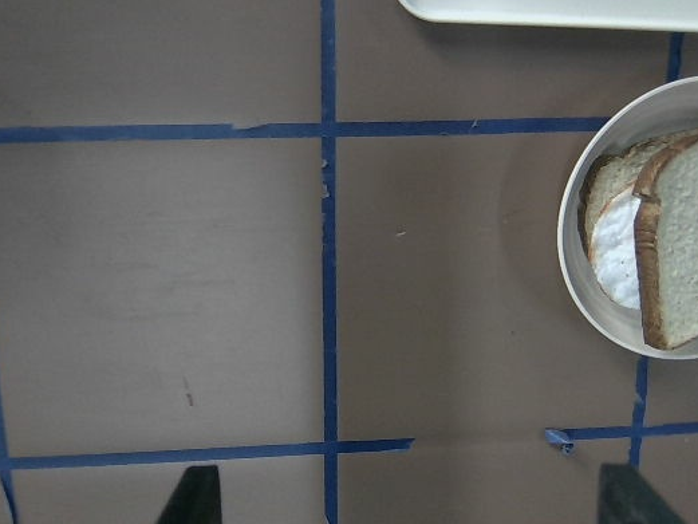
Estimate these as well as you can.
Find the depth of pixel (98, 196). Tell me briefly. In camera coordinates, pixel (98, 196) has a depth of 42.4 cm.
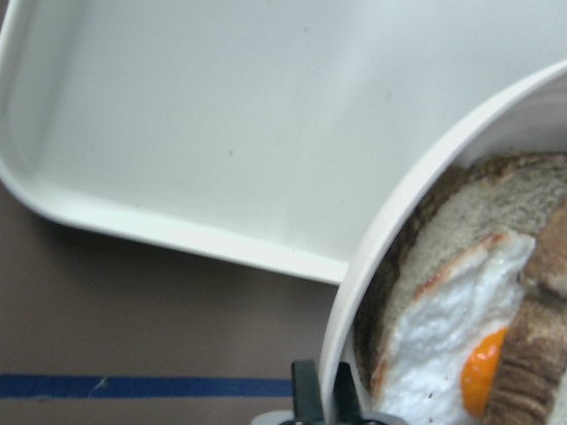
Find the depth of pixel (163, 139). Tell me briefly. In camera coordinates, pixel (163, 139) has a depth of 19.3 cm.
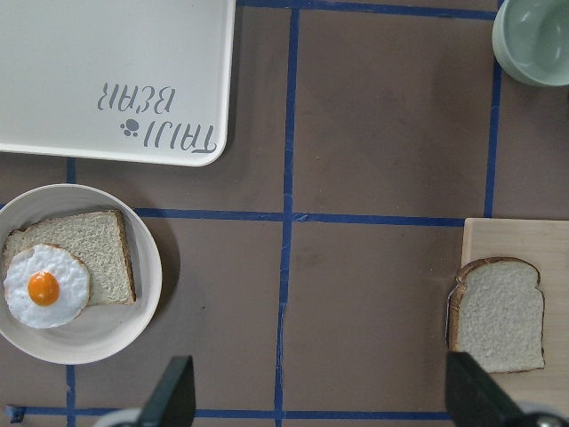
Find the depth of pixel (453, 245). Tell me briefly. In camera coordinates, pixel (453, 245) has a depth of 49.1 cm.
